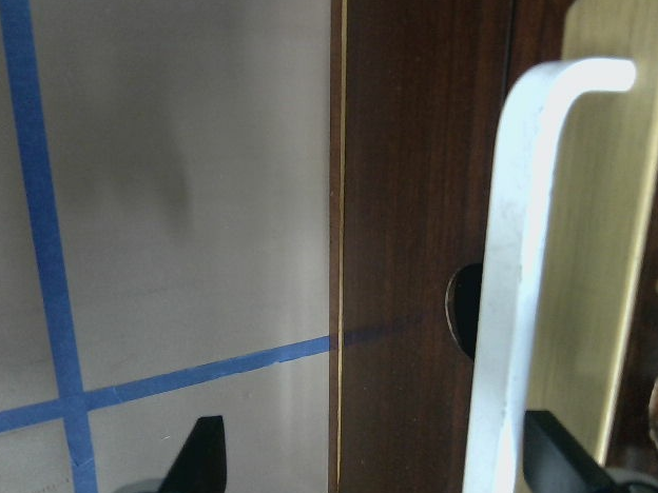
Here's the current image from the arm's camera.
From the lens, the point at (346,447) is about 28.9 centimeters away.
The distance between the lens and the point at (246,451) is 29.2 centimeters.
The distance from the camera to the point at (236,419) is 28.3 centimeters.
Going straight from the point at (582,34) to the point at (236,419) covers 25.0 centimeters.
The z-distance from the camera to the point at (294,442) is 30.7 centimeters.
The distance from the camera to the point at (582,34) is 12.2 centimeters.
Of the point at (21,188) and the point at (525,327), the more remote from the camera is the point at (21,188).
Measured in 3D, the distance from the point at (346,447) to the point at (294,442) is 3.7 centimeters.
